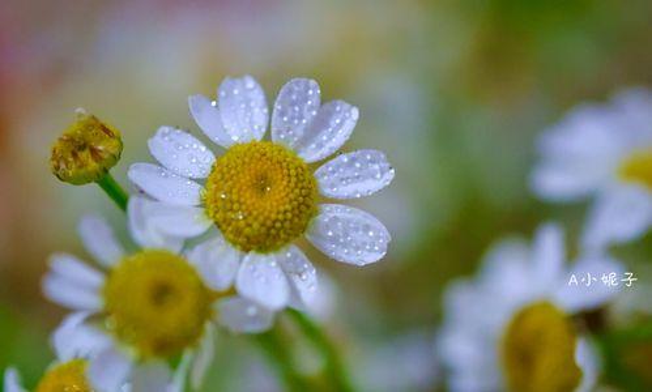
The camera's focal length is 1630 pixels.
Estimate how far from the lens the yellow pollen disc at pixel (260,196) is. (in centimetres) The camera is 12.9 cm from the yellow pollen disc at pixel (260,196).
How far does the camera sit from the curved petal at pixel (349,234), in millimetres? Around 127 mm.
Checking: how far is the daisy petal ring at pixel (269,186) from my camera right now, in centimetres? 13.0 cm, roughly.
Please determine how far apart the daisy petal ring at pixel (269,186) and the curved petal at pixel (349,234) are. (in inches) Estimated: 0.3 in.
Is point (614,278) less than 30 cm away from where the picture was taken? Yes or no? yes
